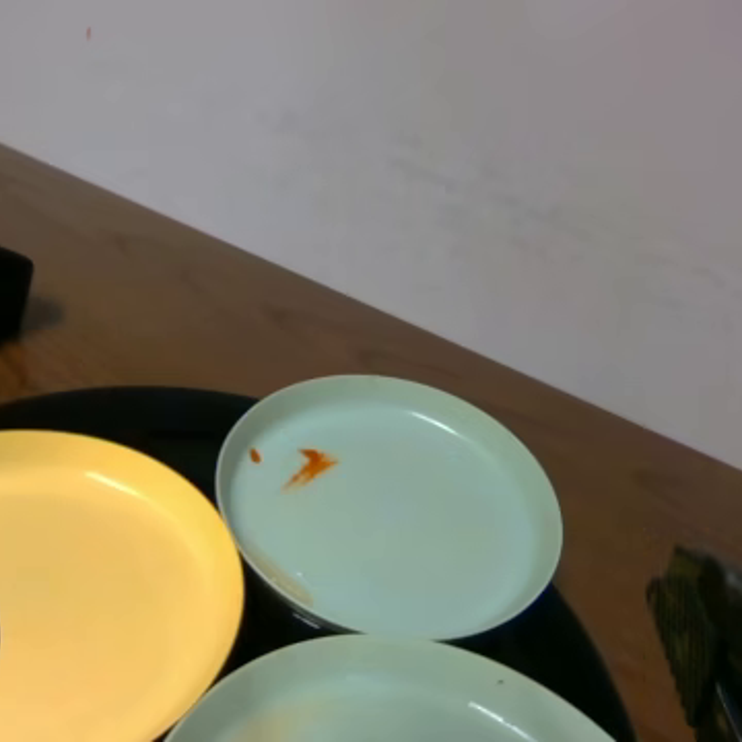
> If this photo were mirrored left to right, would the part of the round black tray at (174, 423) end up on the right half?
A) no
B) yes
B) yes
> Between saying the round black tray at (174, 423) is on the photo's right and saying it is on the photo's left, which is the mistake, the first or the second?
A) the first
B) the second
A) the first
